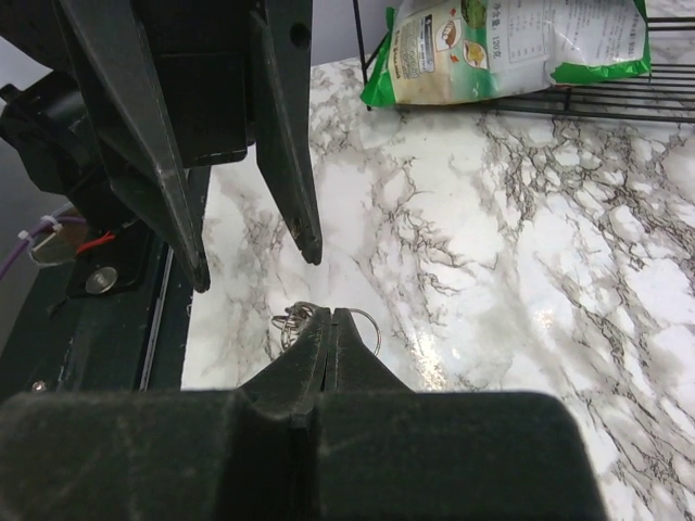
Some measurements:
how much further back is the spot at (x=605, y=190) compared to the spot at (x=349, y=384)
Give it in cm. around 28.8 centimeters
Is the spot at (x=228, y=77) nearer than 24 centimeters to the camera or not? yes
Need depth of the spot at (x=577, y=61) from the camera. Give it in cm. around 37.3 centimeters
